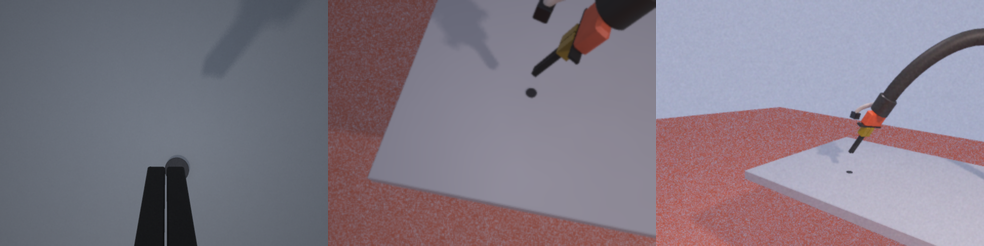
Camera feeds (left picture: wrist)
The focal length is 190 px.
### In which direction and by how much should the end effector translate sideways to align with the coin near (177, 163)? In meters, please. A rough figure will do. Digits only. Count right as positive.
0.01

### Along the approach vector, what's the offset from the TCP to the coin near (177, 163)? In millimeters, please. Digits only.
62

